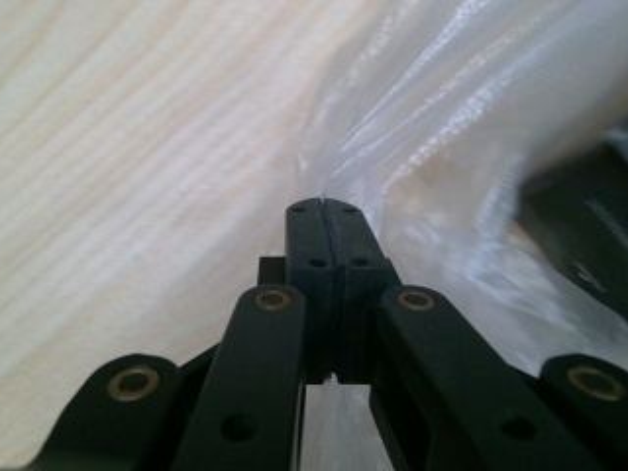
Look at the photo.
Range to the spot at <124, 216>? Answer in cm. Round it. Somewhere near 13 cm.
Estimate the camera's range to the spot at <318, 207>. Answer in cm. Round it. Approximately 11 cm.
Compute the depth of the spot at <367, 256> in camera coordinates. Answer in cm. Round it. That's 9 cm.
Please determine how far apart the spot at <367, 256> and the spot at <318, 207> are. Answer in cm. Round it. Around 3 cm.
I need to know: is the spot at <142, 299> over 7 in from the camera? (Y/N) N
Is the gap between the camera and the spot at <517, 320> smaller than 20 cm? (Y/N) Y
